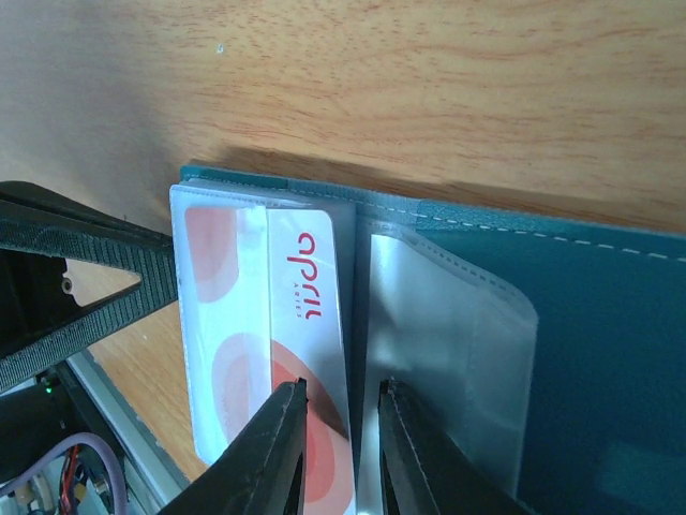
camera to the spot at (429,195) distance pls
Measure in cm. Digits only.
8.4
Nearer to camera: the spot at (117,393), or the spot at (570,72)?
spot at (570,72)
How far into the scene is the spot at (511,38), counting from the camera? Measure in cm. Digits only.
6.7
Can you see whether the spot at (103,85) or the spot at (314,93) is farther from the camera?
spot at (103,85)
Give me the range from the camera to the spot at (137,392). Measure in cm. Digits only.
24.6
Measure the straight-line distance from the spot at (314,93) to the spot at (511,38). Measure in cm. Digits only.
4.7
